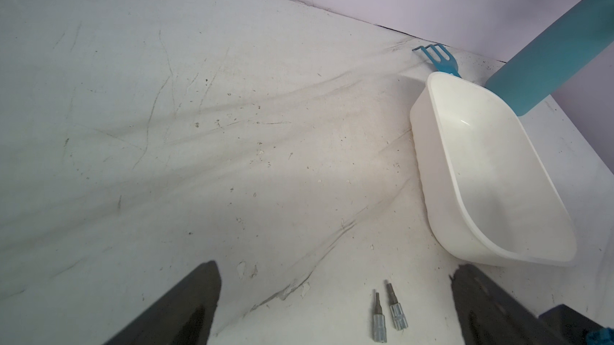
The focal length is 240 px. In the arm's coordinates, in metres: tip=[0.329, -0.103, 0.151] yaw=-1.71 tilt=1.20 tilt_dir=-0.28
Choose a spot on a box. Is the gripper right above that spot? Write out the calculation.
Box: at (430, 158)
Spot straight below the gripper: (281, 319)
Error right in the picture ≈ 0.148 m
Error up in the picture ≈ 0.151 m
Picture right, in the arm's axes = (cos(yaw), sin(yaw)) = (cos(-1.71), sin(-1.71)) = (-0.139, -0.990)
Picture up, in the arm's axes = (-sin(yaw), cos(yaw)) = (0.990, -0.139)
Move = error right × picture right + error up × picture up = 0.148 × (-0.139, -0.990) + 0.151 × (0.990, -0.139) = (0.129, -0.168) m
New position = tip + move = (0.329, -0.103) + (0.129, -0.168) = (0.458, -0.271) m
Distance to move = √(0.129² + (-0.168)²) = 0.212 m
Lined up (within 0.02 m)? 0.212 ≥ 0.02, so no
